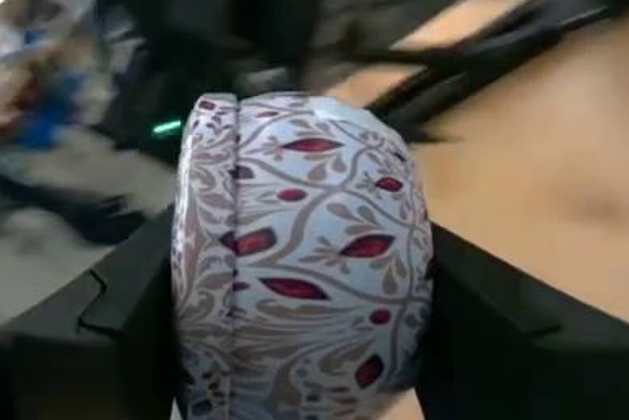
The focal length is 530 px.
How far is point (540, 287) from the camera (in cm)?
7.0
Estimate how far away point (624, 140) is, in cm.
38.4
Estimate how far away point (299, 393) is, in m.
0.075
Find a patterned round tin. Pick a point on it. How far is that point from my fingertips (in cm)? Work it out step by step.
Where the fingertips would meet: pixel (294, 229), depth ≈ 10.9 cm
Patterned round tin: pixel (303, 258), depth ≈ 7.3 cm
Forward = object depth − fingertip depth = 7.3 − 10.9 = -3.6 cm
Right of the fingertips ≈ -0.2 cm
Down from the fingertips ≈ -0.2 cm
Straight-line distance = √(forward² + right² + down²) = √((-3.6)² + (-0.2)² + (-0.2)²) = 3.6 cm
